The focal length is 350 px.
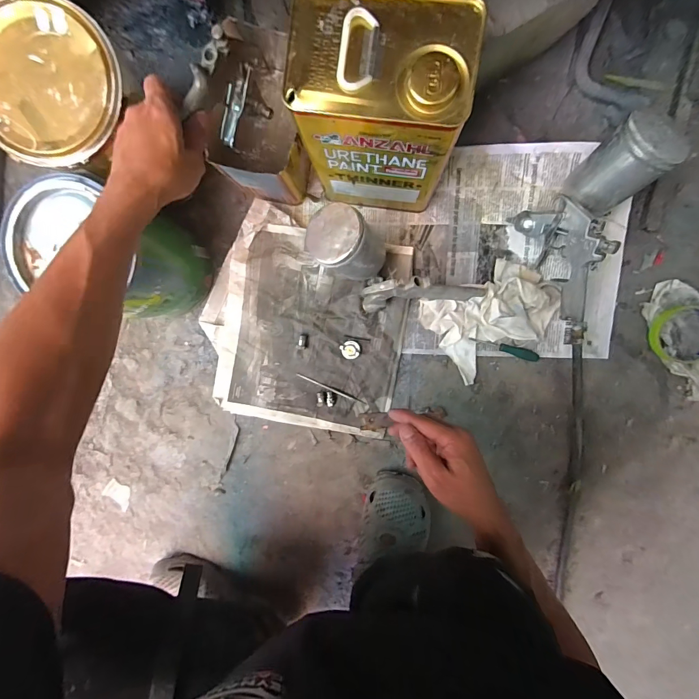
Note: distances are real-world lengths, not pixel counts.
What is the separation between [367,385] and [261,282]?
0.816ft

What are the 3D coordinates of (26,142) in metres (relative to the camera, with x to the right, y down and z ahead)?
(-0.350, -0.225, 0.378)

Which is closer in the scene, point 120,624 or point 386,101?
point 386,101

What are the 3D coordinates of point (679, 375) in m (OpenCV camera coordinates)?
(0.532, 0.042, 0.562)

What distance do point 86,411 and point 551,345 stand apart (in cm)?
61.9

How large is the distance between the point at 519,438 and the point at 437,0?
1.867 feet

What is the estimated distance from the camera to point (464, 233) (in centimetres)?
55.6

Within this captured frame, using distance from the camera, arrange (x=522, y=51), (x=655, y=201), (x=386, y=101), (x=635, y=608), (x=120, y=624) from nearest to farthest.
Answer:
(x=386, y=101) → (x=120, y=624) → (x=522, y=51) → (x=655, y=201) → (x=635, y=608)

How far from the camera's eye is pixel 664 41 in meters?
0.51

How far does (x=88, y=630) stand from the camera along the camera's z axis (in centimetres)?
35.7

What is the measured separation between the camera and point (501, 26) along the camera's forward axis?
383 millimetres

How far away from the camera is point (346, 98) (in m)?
0.31

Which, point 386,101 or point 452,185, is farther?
point 452,185

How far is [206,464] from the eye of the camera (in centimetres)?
63.9

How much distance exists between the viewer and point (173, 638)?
1.265 feet

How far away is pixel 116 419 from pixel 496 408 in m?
0.67

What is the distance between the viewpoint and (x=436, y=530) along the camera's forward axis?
0.61 m

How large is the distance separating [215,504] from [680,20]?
1.05 m

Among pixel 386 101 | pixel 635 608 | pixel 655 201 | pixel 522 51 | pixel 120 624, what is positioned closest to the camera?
pixel 386 101

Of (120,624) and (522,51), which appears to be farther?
(522,51)

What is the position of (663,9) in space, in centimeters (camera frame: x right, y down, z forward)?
(45.6, -49.4, 50.6)

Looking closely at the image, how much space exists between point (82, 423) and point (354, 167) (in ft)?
1.25

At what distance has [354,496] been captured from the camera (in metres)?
0.62
